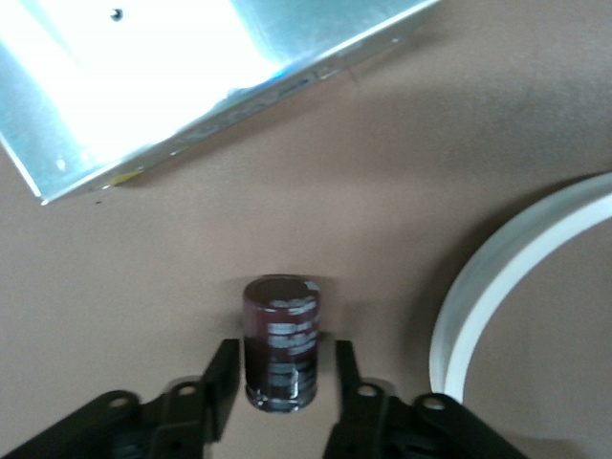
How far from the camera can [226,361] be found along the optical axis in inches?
5.53

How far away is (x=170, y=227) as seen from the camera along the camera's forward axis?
155 mm

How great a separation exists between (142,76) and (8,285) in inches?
5.09

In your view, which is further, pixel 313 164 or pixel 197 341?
pixel 197 341

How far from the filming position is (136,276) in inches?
6.37

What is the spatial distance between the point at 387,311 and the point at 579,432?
0.357 ft

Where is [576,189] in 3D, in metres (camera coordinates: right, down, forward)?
(0.098, -0.016, 0.134)

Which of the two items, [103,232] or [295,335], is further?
[103,232]

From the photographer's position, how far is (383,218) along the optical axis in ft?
0.49

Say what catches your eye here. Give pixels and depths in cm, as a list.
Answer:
- dark maroon cylindrical electrolytic capacitor (279, 341): 13.5 cm
- silver metal plate (173, 76): 10.2 cm

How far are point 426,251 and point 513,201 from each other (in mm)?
38

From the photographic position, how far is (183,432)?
9.0cm

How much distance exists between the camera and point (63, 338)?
6.80 inches

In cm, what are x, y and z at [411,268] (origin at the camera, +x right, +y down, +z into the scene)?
(4.2, 1.4, 15.3)

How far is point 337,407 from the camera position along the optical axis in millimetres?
174

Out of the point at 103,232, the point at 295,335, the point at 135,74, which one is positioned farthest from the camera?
the point at 103,232

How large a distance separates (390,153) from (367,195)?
0.72 inches

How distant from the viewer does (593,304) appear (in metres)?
0.15
